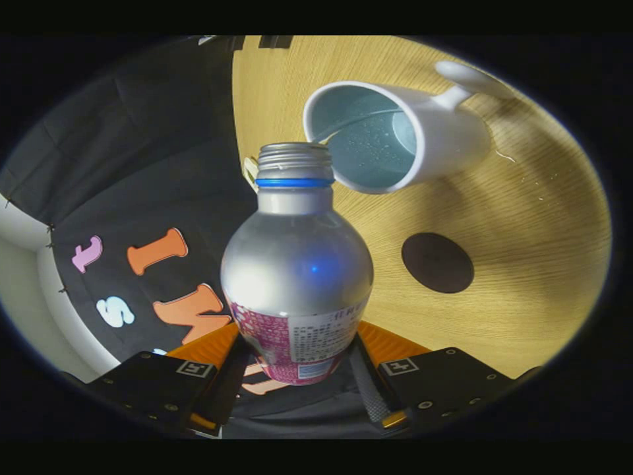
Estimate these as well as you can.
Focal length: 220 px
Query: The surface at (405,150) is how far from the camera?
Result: 11.7 centimeters or so.
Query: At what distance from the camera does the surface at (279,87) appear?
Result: About 21.1 centimeters.
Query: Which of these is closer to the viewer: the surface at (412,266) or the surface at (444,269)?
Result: The surface at (444,269), it seems.
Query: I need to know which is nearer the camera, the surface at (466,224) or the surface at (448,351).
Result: Looks like the surface at (448,351).
